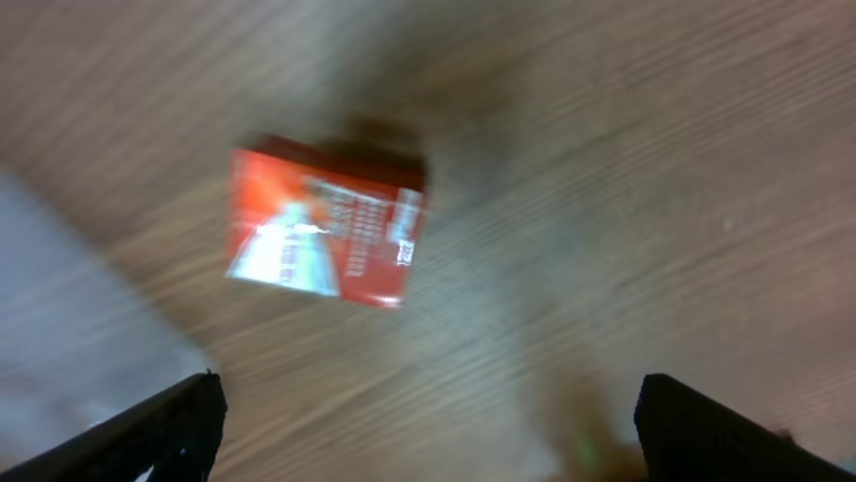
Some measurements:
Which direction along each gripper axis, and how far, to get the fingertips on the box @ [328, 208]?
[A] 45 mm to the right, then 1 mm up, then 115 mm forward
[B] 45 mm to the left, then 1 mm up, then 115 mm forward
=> B
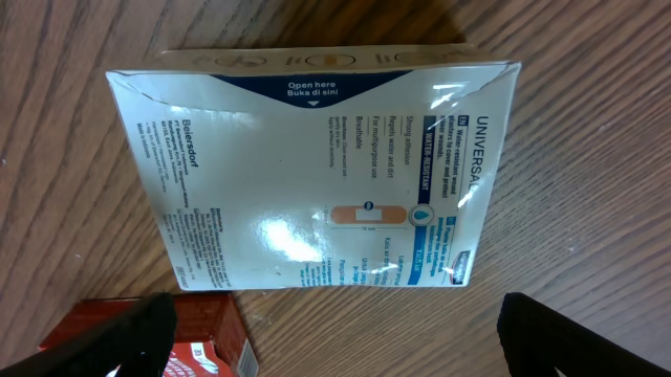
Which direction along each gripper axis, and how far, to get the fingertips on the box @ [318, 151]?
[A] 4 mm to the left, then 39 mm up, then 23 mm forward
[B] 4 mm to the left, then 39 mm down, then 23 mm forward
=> A
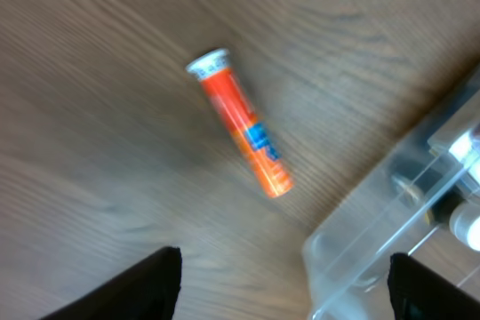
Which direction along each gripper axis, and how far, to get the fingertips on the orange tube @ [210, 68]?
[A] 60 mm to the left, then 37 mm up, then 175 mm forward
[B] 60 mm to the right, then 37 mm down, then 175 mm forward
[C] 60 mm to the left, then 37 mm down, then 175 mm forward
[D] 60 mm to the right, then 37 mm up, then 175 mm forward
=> A
